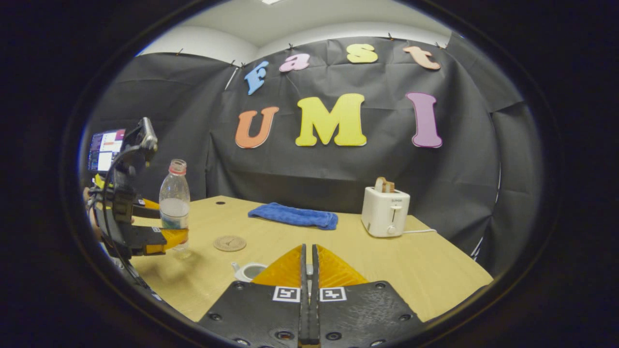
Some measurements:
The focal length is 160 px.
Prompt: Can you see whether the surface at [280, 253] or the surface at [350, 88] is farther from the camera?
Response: surface at [350, 88]

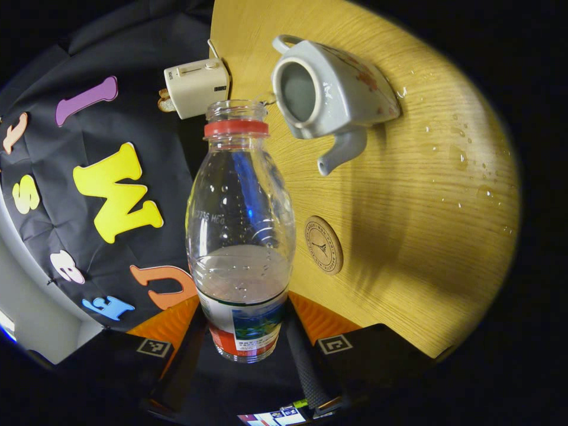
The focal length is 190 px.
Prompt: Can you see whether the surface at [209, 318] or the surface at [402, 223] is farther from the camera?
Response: surface at [402, 223]

